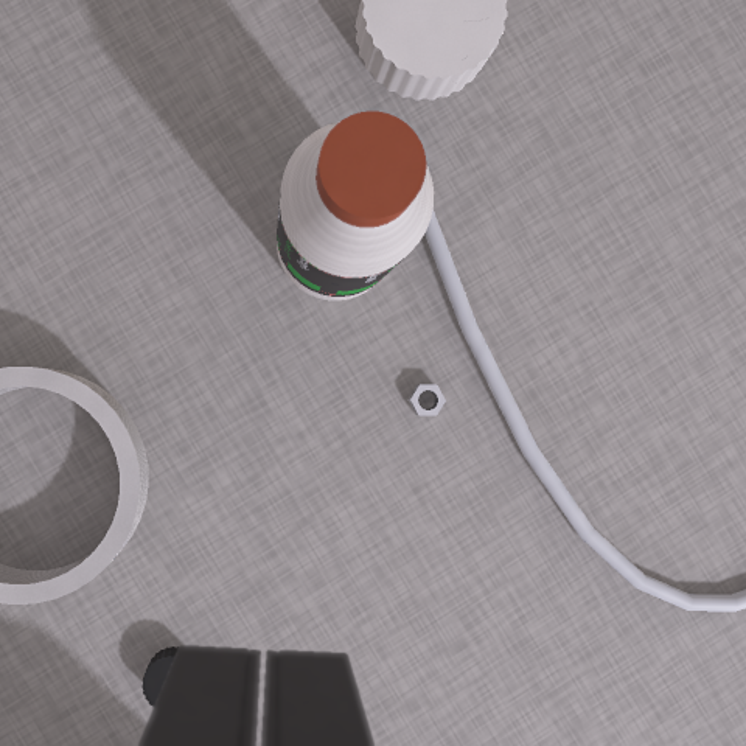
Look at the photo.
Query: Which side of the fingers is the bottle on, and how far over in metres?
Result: right: 0.022
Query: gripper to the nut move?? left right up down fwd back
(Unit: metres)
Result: right: 0.065, up: 0.000 and forward: 0.233
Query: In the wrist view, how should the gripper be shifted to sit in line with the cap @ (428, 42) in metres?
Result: right: 0.060 and up: 0.140
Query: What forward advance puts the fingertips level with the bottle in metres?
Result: 0.131
